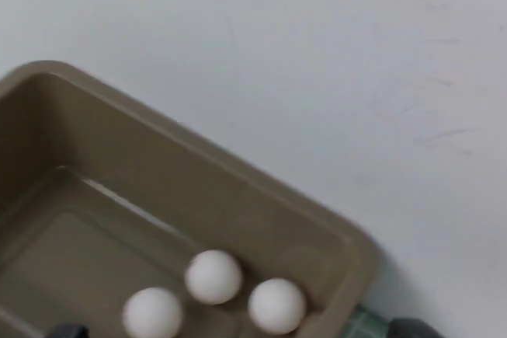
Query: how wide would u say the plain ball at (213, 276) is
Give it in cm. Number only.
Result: 3.9
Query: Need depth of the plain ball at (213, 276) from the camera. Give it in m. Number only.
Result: 0.494
